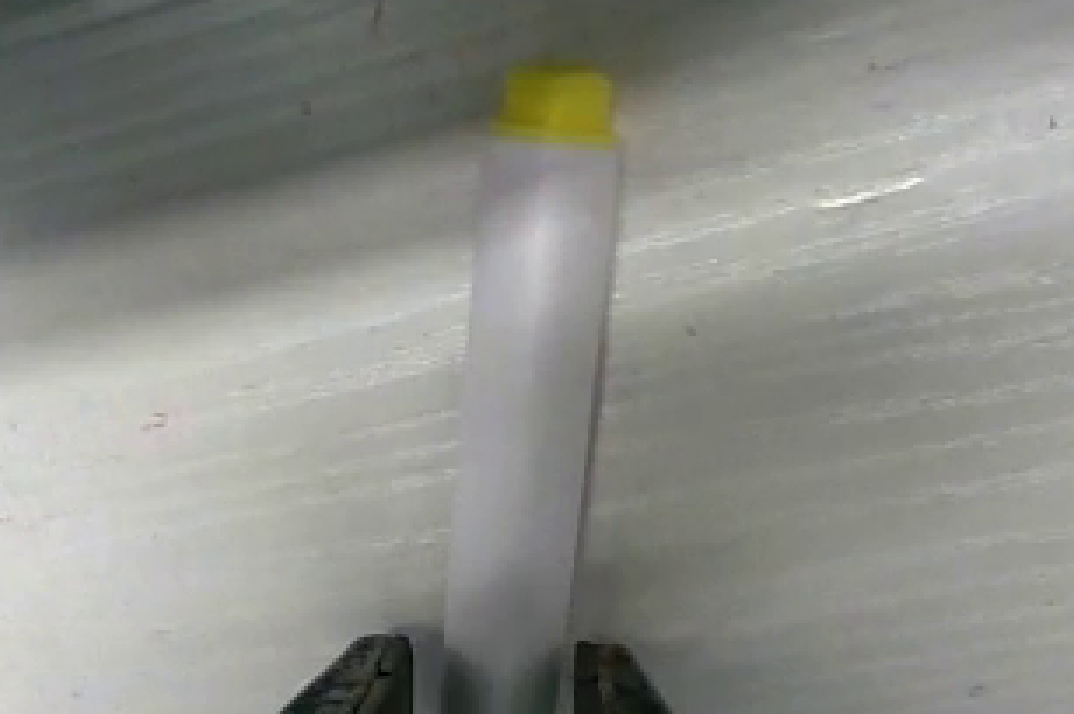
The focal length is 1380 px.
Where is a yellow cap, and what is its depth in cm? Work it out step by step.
Pixel: (550, 103)
Edge pixels: (506, 101), (611, 108)
Size in pixels = sqrt((611 - 506)^2 + (108 - 101)^2) = 105 px
Actual size ≈ 1.0 cm
Distance from the camera = focal length * actual size / size in pixels = 1380 * 1.0 / 105 = 13.1 cm
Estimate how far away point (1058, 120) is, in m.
0.133
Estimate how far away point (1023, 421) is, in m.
0.141
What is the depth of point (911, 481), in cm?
14.4
